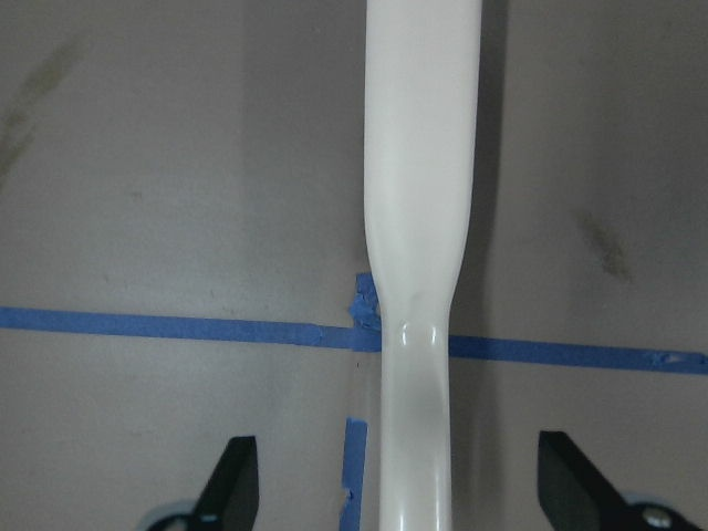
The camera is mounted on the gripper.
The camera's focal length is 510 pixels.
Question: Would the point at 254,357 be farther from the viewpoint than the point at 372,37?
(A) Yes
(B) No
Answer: (A) Yes

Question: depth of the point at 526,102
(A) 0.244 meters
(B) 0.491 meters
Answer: (A) 0.244 meters

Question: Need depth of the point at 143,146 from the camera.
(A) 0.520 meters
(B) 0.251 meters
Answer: (B) 0.251 meters

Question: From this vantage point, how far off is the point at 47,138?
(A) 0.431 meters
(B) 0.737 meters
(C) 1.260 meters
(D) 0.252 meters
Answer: (D) 0.252 meters

